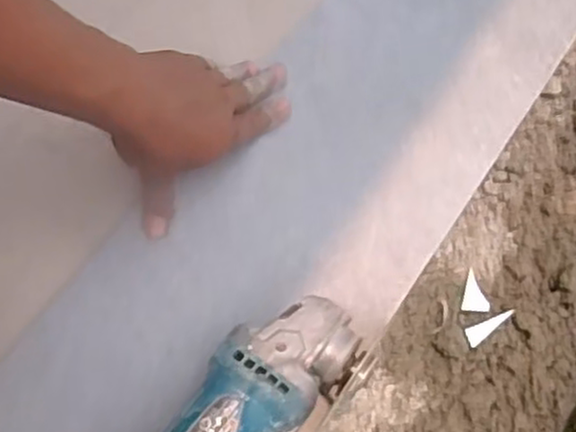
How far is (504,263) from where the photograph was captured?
2.226ft

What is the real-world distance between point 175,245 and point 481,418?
308 mm

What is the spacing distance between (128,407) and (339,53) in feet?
1.028

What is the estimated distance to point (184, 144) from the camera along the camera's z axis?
473mm

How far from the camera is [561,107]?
0.747 m

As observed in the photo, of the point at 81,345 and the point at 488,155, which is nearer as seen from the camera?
the point at 81,345

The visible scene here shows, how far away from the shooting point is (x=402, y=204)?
20.59 inches

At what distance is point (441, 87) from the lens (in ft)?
1.858

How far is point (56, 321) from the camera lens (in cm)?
49.6

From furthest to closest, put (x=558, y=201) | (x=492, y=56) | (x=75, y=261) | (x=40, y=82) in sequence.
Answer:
(x=558, y=201)
(x=492, y=56)
(x=75, y=261)
(x=40, y=82)

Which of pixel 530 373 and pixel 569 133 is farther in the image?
pixel 569 133

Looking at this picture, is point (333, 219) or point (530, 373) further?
point (530, 373)

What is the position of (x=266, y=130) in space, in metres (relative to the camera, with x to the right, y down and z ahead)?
(-0.016, -0.065, 0.543)

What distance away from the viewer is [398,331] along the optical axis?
64.0 centimetres

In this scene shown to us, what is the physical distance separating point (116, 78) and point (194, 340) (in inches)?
7.38

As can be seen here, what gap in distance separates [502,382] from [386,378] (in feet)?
0.334

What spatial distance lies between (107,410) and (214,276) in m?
0.111

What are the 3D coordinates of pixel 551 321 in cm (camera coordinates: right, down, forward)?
(23.6, 9.4, 63.7)

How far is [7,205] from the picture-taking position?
52.7cm

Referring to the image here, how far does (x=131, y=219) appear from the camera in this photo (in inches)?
20.65

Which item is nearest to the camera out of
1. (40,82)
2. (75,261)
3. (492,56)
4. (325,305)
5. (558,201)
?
(40,82)

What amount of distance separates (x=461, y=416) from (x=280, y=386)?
26.4 centimetres

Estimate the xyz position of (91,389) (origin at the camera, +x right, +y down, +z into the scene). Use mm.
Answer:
(-128, 113, 479)
